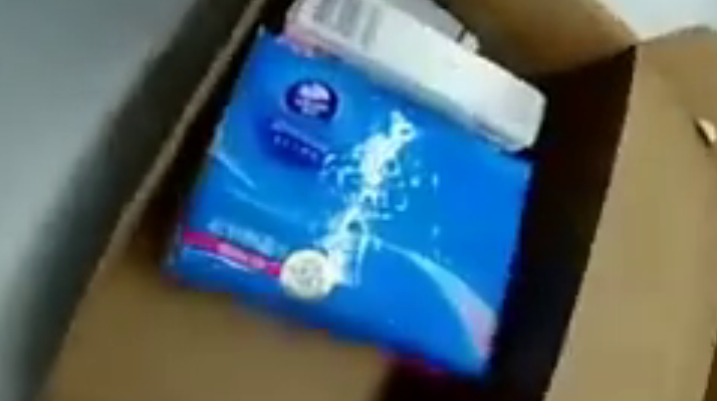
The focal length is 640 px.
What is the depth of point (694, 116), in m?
0.298
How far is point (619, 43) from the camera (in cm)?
27.7
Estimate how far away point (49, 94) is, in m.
0.243
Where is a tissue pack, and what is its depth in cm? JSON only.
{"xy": [350, 212], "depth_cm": 23.0}
